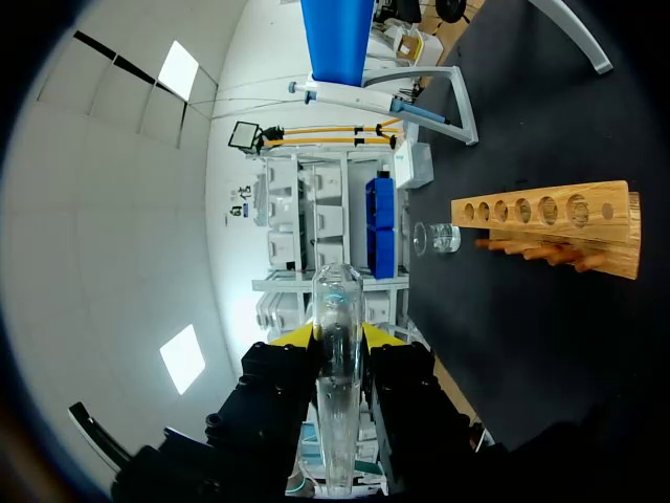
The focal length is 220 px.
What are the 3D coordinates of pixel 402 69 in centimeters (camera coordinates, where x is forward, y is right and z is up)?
(27.5, 10.6, 29.5)

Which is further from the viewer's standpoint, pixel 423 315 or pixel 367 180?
pixel 367 180

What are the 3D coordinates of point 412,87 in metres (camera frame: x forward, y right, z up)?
(2.156, 0.925, 1.980)

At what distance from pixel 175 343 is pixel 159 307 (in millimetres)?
401

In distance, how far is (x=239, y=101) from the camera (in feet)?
7.17

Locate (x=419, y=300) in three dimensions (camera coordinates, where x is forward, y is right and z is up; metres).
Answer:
(0.646, 0.250, -0.173)

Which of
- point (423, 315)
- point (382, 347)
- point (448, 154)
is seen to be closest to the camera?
point (382, 347)

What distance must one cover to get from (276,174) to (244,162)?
838 millimetres

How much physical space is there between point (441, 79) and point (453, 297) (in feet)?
1.59

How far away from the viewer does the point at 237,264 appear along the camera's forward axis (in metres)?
2.44

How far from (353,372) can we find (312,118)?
8.556 feet

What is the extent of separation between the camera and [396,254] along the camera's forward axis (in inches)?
71.45

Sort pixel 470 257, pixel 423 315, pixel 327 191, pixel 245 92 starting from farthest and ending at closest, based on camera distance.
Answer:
1. pixel 245 92
2. pixel 327 191
3. pixel 423 315
4. pixel 470 257

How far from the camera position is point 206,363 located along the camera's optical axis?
207.7cm

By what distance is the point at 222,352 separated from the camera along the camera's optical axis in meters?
2.48

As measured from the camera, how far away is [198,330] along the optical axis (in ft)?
6.73

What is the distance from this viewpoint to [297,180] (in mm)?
1775

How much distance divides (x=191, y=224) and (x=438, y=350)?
2.53 metres

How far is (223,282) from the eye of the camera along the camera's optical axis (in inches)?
97.25

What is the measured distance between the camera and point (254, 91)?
218.0 centimetres

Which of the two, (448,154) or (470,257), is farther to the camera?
(448,154)

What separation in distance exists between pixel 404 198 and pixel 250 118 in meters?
2.05
